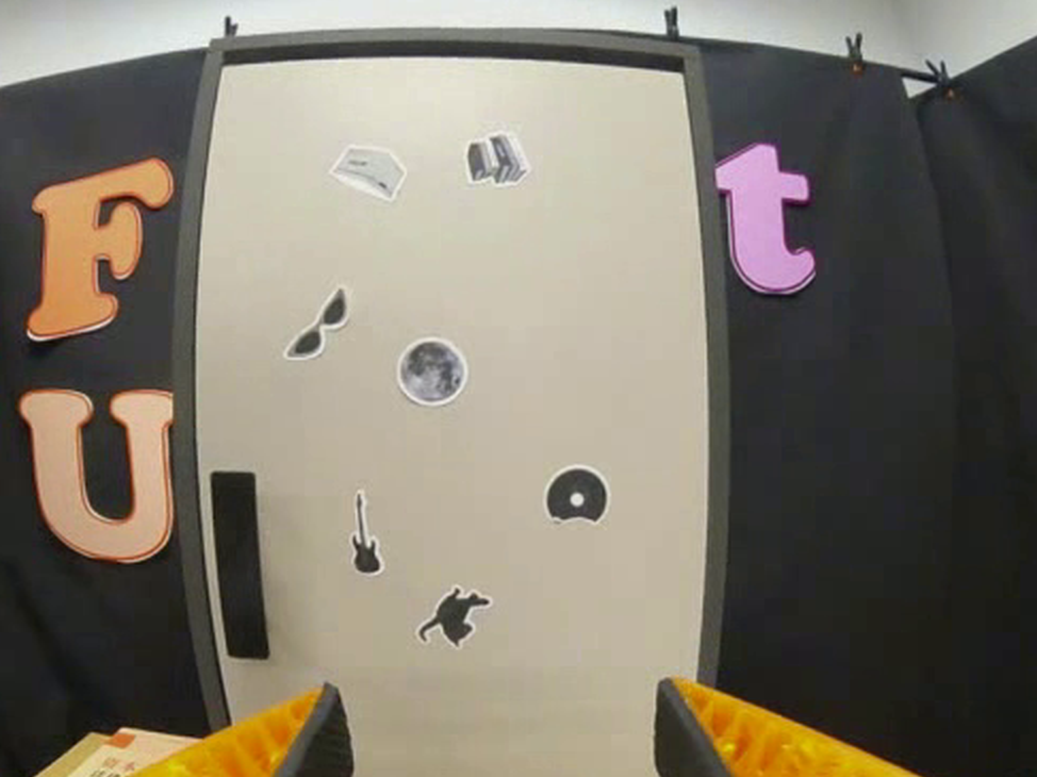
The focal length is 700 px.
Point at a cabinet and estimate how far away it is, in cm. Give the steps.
Position in the image: (454, 463)
Opposite edges: (179, 469), (727, 469)
Size in pixels = 727 - 179 = 548 px
True size ≈ 36.5 cm
Depth = focal length * true size / size in pixels = 700 * 36.5 / 548 = 46.6 cm
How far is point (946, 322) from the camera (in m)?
0.958
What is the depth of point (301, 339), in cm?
43.0
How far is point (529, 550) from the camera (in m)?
0.444
